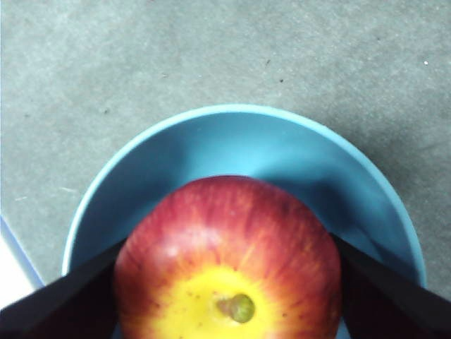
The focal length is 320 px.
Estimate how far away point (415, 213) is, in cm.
14.9
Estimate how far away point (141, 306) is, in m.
0.082
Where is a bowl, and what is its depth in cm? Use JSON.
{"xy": [279, 147], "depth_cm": 12.6}
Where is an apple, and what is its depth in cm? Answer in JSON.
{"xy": [230, 259], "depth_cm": 7.8}
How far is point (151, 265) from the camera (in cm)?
8.1
